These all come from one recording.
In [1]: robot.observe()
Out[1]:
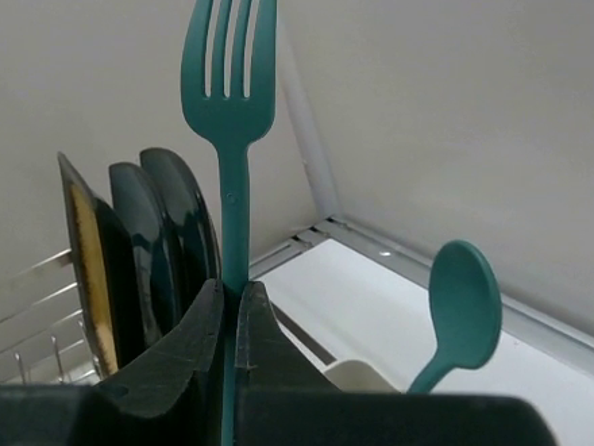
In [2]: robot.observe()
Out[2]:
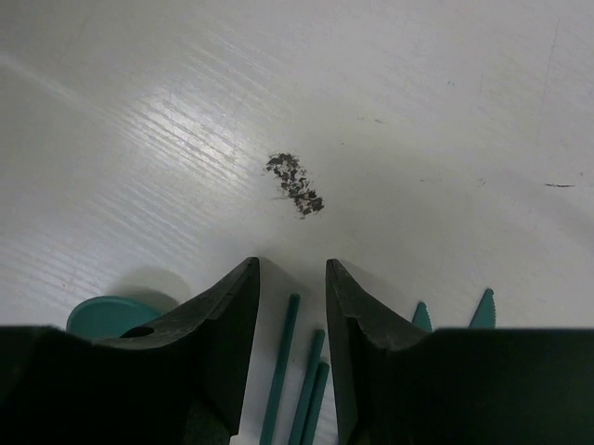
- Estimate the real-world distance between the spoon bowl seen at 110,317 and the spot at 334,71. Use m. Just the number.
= 0.132
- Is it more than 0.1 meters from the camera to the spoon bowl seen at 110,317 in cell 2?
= yes
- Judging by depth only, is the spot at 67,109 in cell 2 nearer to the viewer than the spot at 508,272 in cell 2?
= yes
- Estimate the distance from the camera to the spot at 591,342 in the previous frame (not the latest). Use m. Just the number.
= 0.449
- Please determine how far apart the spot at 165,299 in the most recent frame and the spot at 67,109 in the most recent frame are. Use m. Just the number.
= 0.084
